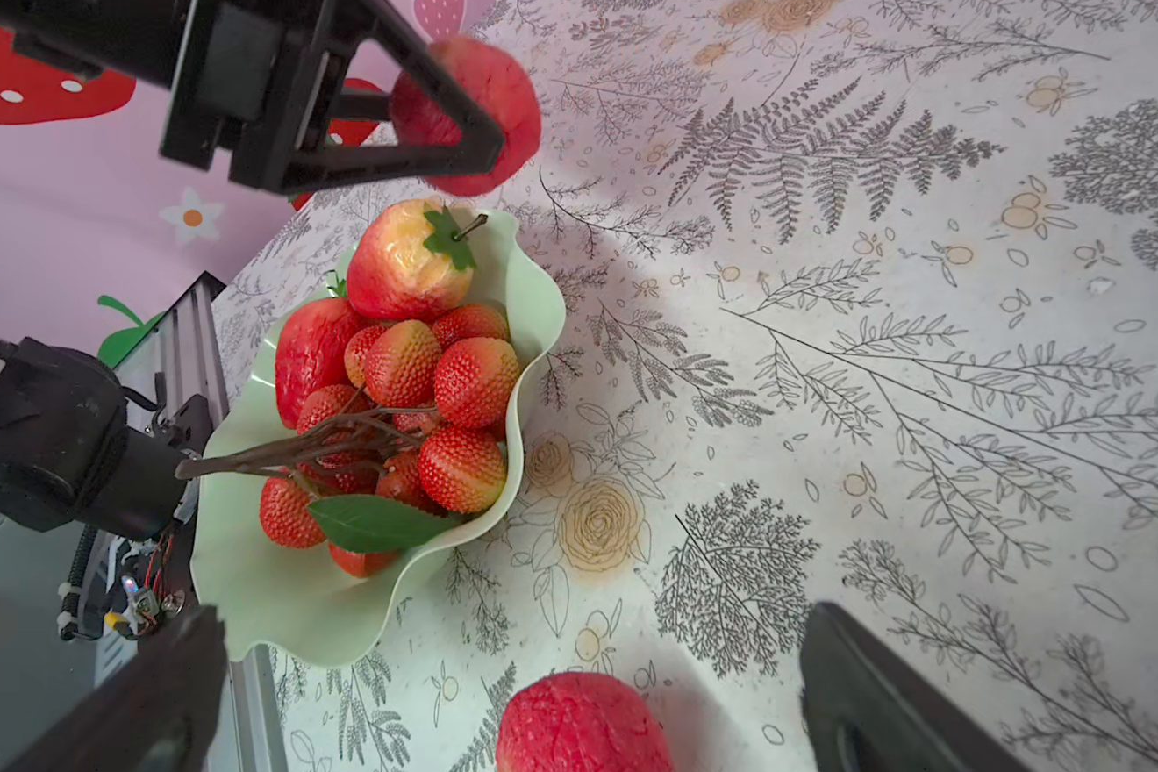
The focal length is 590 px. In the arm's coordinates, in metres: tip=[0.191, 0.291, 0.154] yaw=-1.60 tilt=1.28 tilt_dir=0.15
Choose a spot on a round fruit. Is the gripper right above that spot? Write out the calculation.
Round fruit: pixel (502, 75)
Going straight down, the gripper lands at: (745, 766)
Error right in the image ≈ 0.000 m
Error up in the image ≈ 0.177 m
Image right, in the arm's axes = (cos(yaw), sin(yaw)) = (cos(-1.60), sin(-1.60)) = (-0.029, -1.000)
Image up, in the arm's axes = (-sin(yaw), cos(yaw)) = (1.000, -0.029)
Move = error right · image right + error up · image up = 0.000 · (-0.029, -1.000) + 0.177 · (1.000, -0.029) = (0.177, -0.005) m
New position = tip + move = (0.191, 0.291) + (0.177, -0.005) = (0.368, 0.286) m
Length of the move = √(0.177² + (-0.005)²) = 0.177 m
Lined up (within 0.02 m)? 0.177 ≥ 0.02, so no
